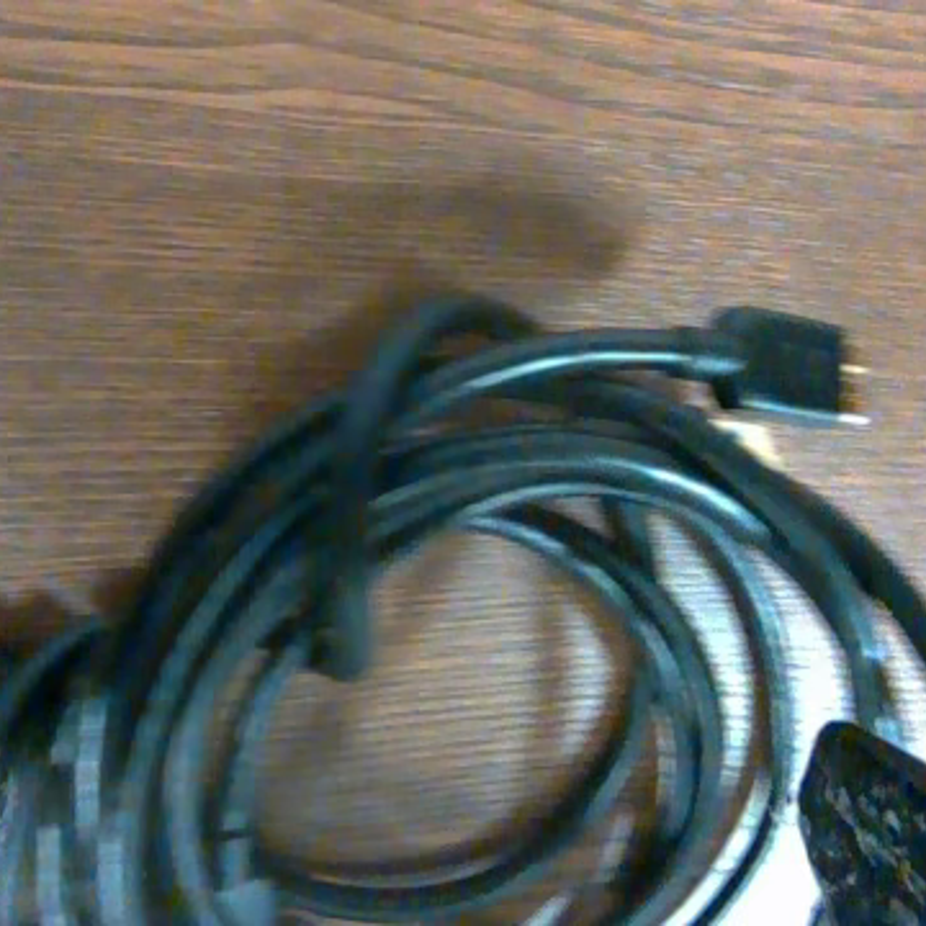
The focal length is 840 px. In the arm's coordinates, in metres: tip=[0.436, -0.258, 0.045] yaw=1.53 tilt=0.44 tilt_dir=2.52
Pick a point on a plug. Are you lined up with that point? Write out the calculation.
Plug: at (793, 384)
Going straight down, the gripper lands at: (362, 670)
Error right in the image ≈ 0.060 m
Error up in the image ≈ 0.043 m
Image right, in the arm's axes = (cos(yaw), sin(yaw)) = (cos(1.53), sin(1.53)) = (0.041, 0.999)
Image up, in the arm's axes = (-sin(yaw), cos(yaw)) = (-0.999, 0.041)
Move = error right · image right + error up · image up = 0.060 · (0.041, 0.999) + 0.043 · (-0.999, 0.041) = (-0.040, 0.062) m
Goal = tip + move = (0.436, -0.258) + (-0.040, 0.062) = (0.396, -0.196) m
Distance to move = √((-0.040)² + 0.062²) = 0.074 m
Lined up (within 0.02 m)? 0.074 ≥ 0.02, so no
